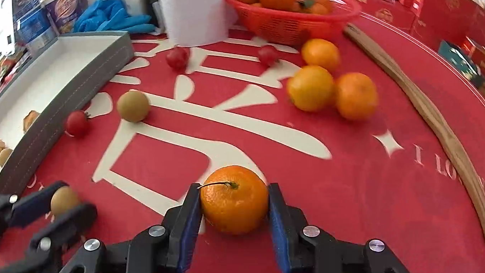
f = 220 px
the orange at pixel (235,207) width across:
3.3 cm
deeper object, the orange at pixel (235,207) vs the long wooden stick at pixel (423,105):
the long wooden stick
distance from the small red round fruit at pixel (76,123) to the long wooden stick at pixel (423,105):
32.9 cm
